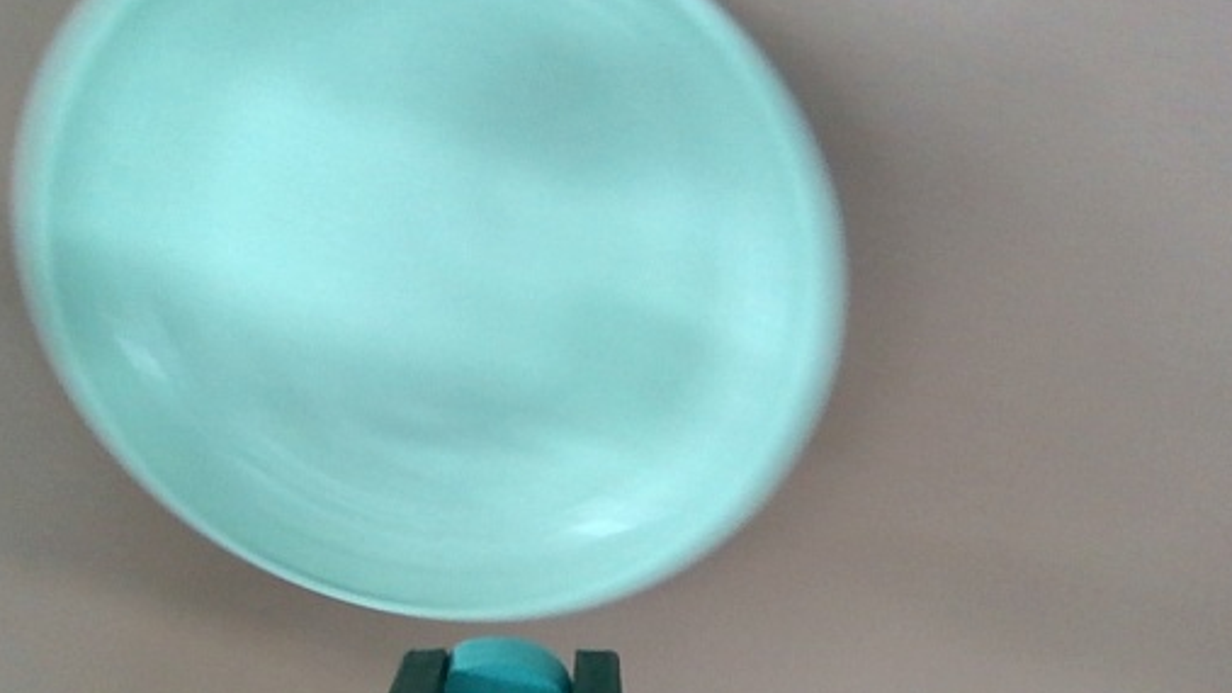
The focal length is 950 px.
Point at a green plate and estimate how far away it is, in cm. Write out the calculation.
Location: (431, 263)
Opposite edges: (49, 54), (806, 433)
Apparent size = √((806 − 49)² + (433 − 54)²) = 847 px
Physical size ≈ 21.4 cm
Depth = focal length × physical size ÷ apparent size = 950 × 21.4 ÷ 847 = 24.0 cm
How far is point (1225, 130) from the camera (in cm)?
22.5
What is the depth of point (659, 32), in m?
0.209
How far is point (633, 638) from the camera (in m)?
0.314
